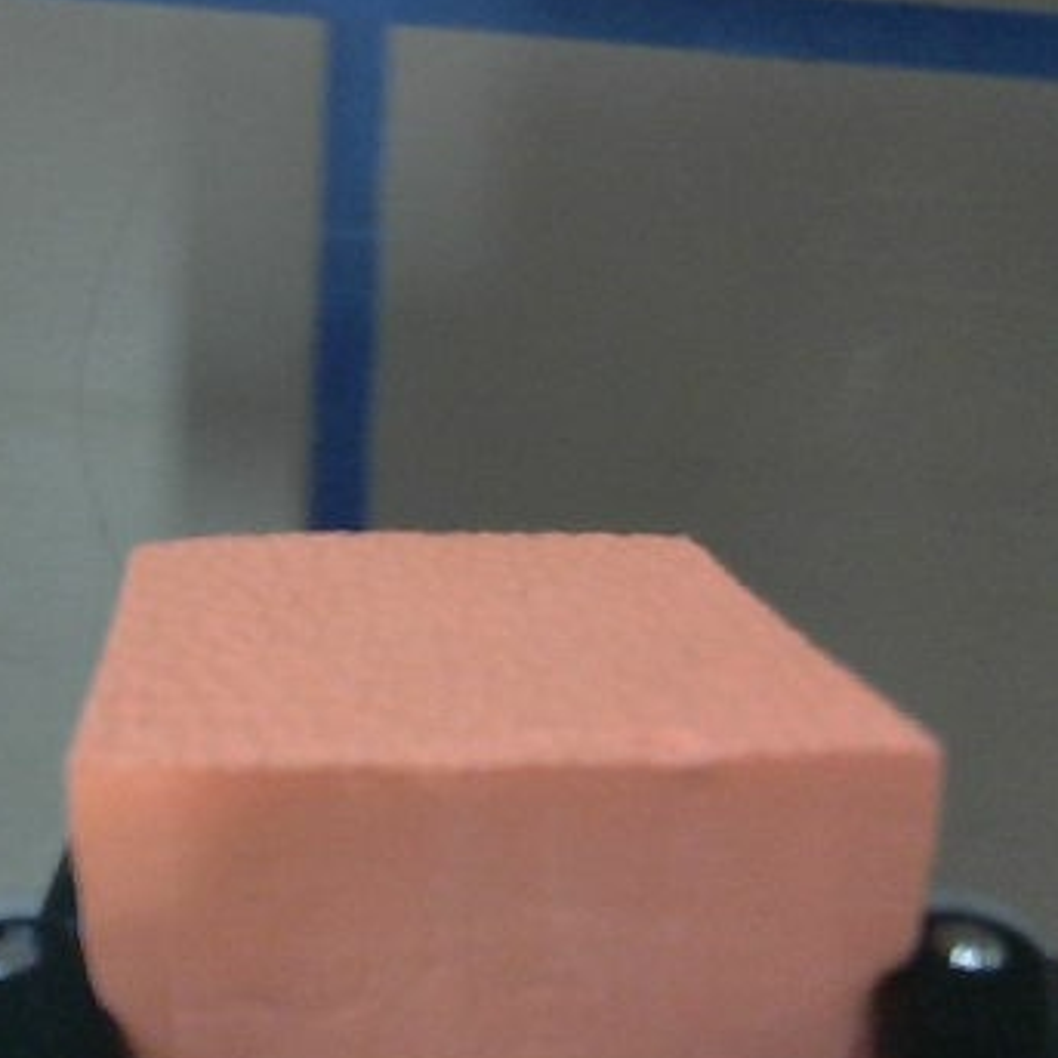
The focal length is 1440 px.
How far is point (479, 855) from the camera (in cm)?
9.4
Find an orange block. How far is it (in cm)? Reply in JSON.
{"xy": [501, 862], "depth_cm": 9.4}
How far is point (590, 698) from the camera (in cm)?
10.2
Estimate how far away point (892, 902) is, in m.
0.099
